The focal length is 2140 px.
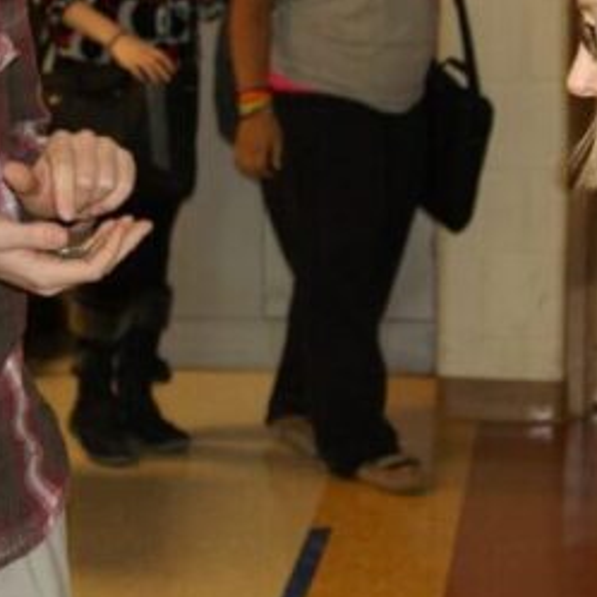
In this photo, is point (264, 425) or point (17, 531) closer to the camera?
point (17, 531)

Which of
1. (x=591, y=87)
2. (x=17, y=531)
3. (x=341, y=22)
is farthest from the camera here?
(x=341, y=22)

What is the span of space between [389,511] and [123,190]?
2853 millimetres

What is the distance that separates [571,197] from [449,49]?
1.72 ft

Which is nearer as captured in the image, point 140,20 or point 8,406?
point 8,406

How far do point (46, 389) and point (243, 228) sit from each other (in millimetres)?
764

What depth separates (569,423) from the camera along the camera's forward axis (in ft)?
19.5

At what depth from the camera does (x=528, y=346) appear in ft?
19.4

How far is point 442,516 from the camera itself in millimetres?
5089

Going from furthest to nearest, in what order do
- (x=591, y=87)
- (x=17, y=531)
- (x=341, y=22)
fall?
(x=341, y=22), (x=17, y=531), (x=591, y=87)

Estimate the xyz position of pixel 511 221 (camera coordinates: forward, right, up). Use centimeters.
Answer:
(586, 58, 21)

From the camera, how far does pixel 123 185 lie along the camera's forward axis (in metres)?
2.35

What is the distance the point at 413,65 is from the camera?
5.29 meters

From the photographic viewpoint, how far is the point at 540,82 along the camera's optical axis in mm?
5787

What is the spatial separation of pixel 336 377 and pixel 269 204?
48cm

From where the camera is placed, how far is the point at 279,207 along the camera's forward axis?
535 centimetres

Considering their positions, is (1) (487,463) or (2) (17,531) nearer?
(2) (17,531)

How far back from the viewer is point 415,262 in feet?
20.9

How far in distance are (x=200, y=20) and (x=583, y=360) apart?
4.63ft

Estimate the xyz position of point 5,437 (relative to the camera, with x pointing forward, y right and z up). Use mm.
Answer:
(2275, -312, -148)

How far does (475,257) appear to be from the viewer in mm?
5888

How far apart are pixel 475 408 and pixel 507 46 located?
100cm

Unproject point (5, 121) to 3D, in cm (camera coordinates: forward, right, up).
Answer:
(235, -32, 20)
